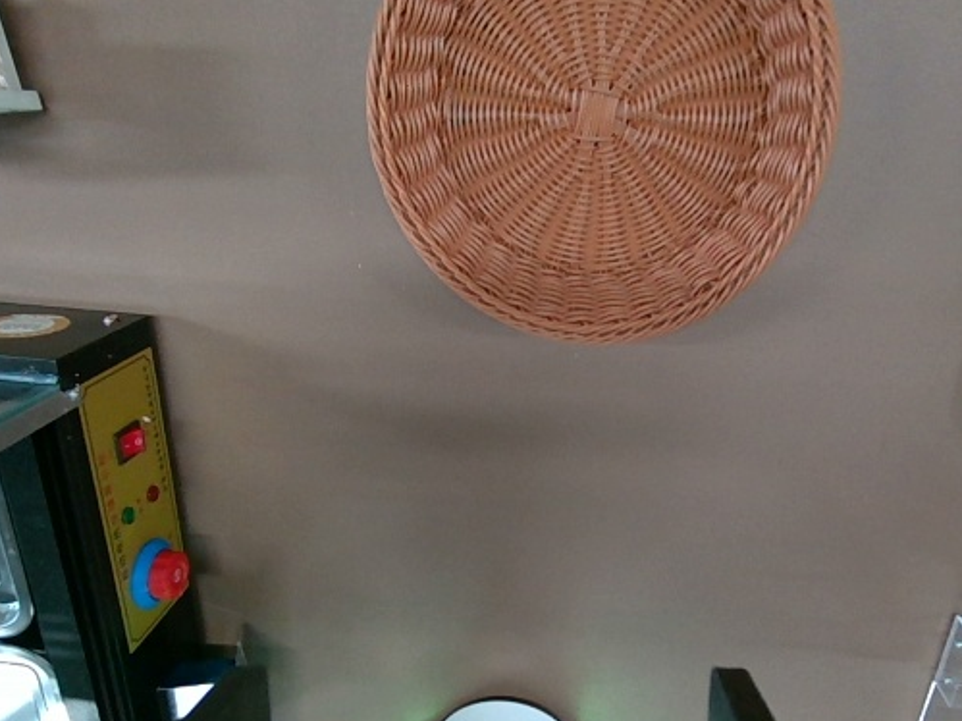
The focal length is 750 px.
need to line the fingers up with the basket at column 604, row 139, which way, left or right?
Right
How far does the TCP still need to travel forward to reach the level of the basket, in millimeters?
386 millimetres
To point my fingers straight at the basket, up or down in my image?
Up
